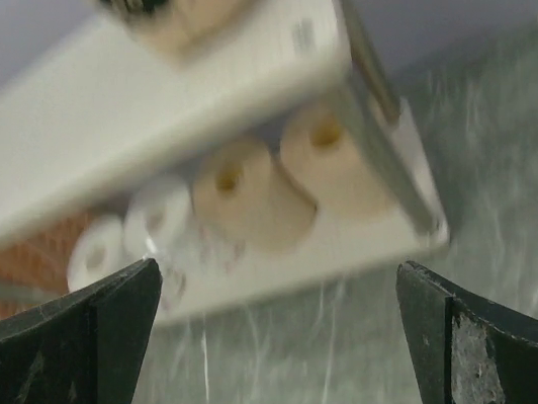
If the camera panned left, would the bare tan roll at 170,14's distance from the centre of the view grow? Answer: no
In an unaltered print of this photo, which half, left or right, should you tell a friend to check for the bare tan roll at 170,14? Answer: left
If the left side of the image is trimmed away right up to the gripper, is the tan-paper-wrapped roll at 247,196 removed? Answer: yes
